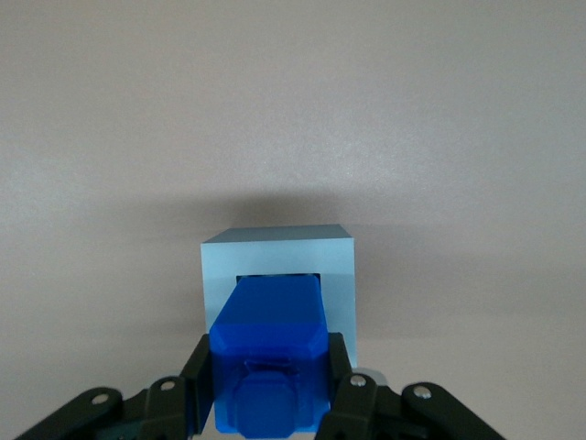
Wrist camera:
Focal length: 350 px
Give an estimate of the distance between the point at (554,223) and the point at (137,352). Use cm. 36.0 centimeters.
Where along the depth axis is the point at (413,149), counting from the camera? Use cm. 27.9 centimeters.
Estimate the distance from the camera to the point at (115,424). Use cm. 9.8 centimeters.
Can you measure the point at (114,393) to the point at (413,149)? Use cm. 25.2 centimeters.
Measure the straight-line distance from the point at (163,107) to the point at (135,208). Use cm. 8.4 centimeters.
Which is nearest the camera out of the point at (137,352) and the point at (114,393)? The point at (114,393).
